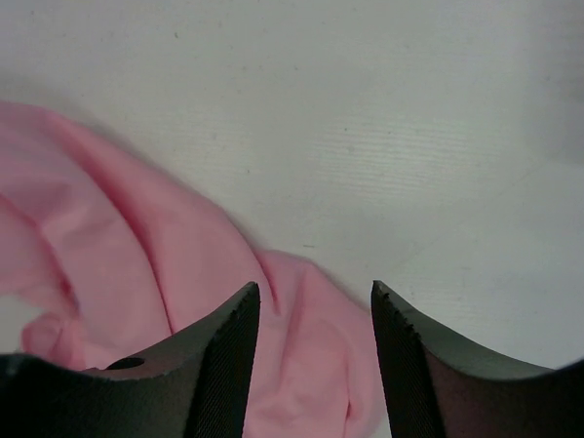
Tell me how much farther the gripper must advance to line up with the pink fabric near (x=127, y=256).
~12.1 cm
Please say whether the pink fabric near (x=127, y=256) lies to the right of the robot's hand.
no
